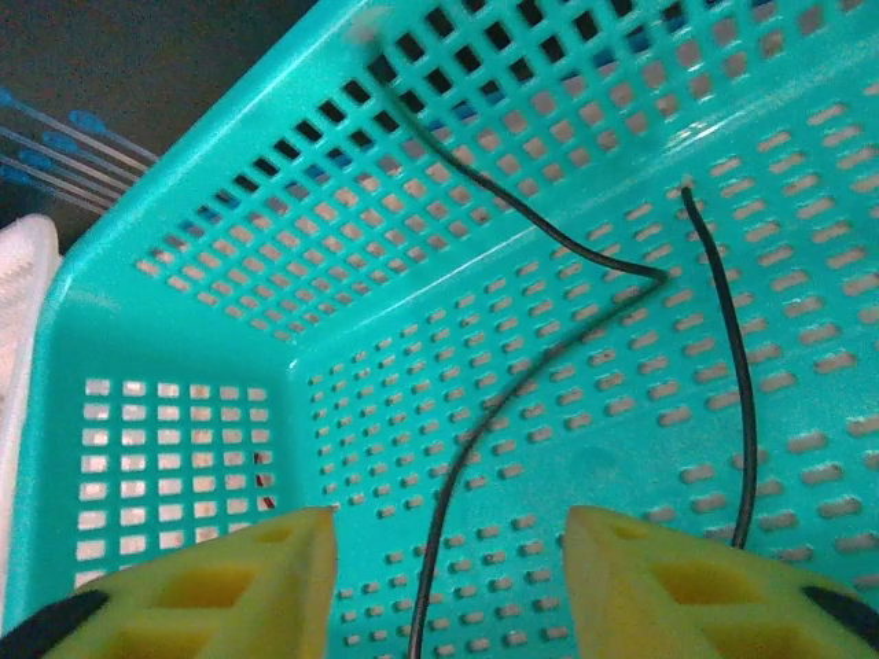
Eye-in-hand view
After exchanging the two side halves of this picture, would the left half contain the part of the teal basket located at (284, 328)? No.
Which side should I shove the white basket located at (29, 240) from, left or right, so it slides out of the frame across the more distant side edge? Left.
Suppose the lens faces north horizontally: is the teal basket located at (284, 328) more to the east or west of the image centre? West.
